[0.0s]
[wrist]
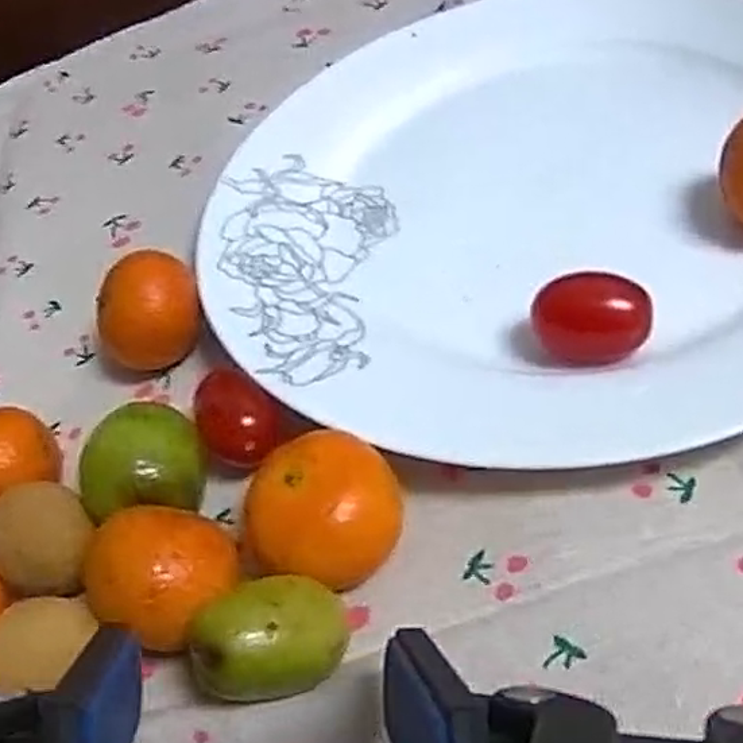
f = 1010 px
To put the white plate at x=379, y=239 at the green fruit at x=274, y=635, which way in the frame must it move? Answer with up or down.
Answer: Down
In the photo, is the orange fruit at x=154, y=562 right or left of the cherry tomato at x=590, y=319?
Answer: Left
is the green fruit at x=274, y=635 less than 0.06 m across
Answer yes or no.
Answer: Yes
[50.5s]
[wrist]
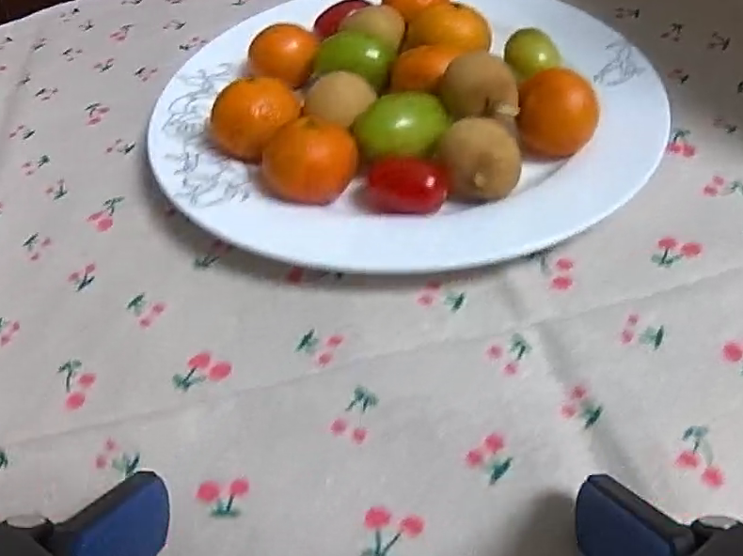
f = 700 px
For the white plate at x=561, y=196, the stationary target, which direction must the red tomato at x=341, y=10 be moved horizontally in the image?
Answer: Right
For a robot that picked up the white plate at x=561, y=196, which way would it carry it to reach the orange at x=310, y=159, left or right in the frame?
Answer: Left
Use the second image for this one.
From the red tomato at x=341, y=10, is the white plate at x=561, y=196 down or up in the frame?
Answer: Down
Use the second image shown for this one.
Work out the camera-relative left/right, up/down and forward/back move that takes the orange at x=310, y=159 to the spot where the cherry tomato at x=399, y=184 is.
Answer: 0.03 m to the right; 0.01 m down; 0.00 m back
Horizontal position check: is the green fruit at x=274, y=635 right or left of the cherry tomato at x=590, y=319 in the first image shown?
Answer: Left
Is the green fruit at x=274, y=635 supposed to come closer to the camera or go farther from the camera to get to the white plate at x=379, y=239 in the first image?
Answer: Farther
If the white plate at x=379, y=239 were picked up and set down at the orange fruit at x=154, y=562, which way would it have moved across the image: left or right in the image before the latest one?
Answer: Left
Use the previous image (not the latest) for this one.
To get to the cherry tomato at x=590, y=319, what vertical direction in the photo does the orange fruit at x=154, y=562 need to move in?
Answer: Up
